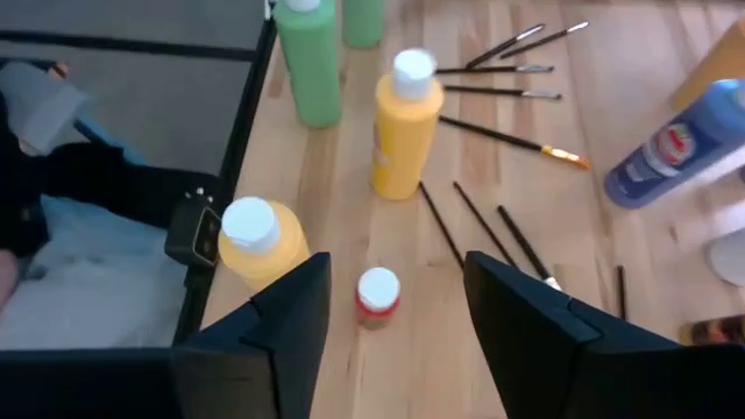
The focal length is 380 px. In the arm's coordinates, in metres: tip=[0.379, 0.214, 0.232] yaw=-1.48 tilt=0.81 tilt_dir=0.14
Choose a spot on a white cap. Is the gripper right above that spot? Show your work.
White cap: at (377, 296)
Where the gripper would land: (395, 351)
Gap right in the image ~ -0.013 m
Gap up in the image ~ 0.024 m
Image right, in the arm's axes = (cos(yaw), sin(yaw)) = (cos(-1.48), sin(-1.48)) = (0.091, -0.996)
Image up, in the arm's axes = (-sin(yaw), cos(yaw)) = (0.996, 0.091)
Move = gap right * image right + gap up * image up = -0.013 * (0.091, -0.996) + 0.024 * (0.996, 0.091) = (0.023, 0.015) m
New position = tip + move = (0.379, 0.214) + (0.023, 0.015) = (0.402, 0.229) m
Length of the move = sqrt(0.023**2 + 0.015**2) = 0.027 m
Lined up (within 0.02 m)? 0.027 >= 0.02, so no
